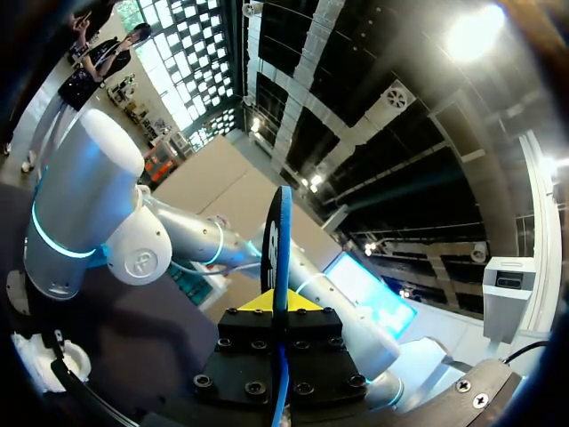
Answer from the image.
Q: Camera distance of point [228, 110], in meters?
A: 7.46 metres
Q: Along the viewing direction, how far away is point [226, 76], in meters?
A: 6.12 metres
Q: camera to point [276, 67] distance pls
Answer in meters.
A: 4.72 metres
Q: Is it more than 1.5 metres from the camera to point [163, 170]? (Y/N)
A: Y
Q: Can you tell if point [292, 162] is more than 5.2 metres away from the camera? (Y/N)
A: Y
